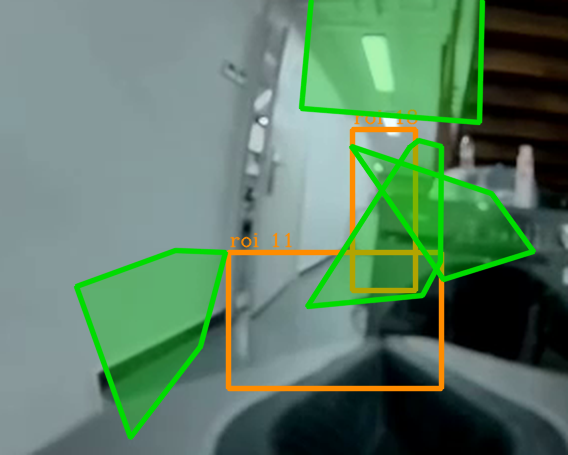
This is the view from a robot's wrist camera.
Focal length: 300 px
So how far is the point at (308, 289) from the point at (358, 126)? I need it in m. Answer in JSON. {"answer_m": 2.45}
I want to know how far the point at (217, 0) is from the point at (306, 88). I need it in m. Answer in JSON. {"answer_m": 1.17}
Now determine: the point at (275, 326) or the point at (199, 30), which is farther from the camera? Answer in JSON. {"answer": "point at (275, 326)"}
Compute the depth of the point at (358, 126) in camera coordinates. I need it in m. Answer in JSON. {"answer_m": 3.90}
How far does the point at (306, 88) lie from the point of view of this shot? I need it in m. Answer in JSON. {"answer_m": 2.36}
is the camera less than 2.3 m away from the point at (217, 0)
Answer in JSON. {"answer": true}
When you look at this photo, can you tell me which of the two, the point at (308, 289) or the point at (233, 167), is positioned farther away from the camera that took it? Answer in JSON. {"answer": "point at (308, 289)"}
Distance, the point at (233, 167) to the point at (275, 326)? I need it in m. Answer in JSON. {"answer_m": 1.00}
